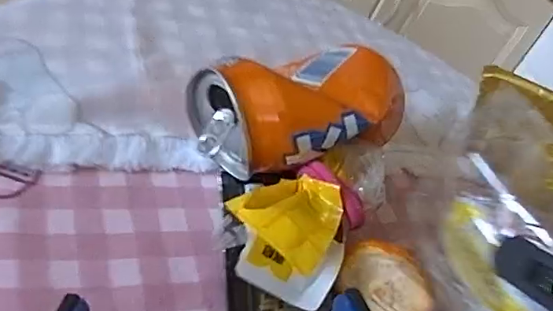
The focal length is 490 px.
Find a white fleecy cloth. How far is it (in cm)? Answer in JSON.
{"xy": [64, 62], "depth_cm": 25.1}
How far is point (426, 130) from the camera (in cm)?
31.9
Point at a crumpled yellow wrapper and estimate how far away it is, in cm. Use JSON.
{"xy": [289, 231], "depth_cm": 17.8}
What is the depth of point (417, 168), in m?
0.287
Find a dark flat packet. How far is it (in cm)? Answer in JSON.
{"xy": [269, 310], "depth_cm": 18.1}
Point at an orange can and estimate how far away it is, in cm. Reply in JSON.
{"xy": [308, 117], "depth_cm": 19.4}
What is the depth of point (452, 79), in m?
0.393
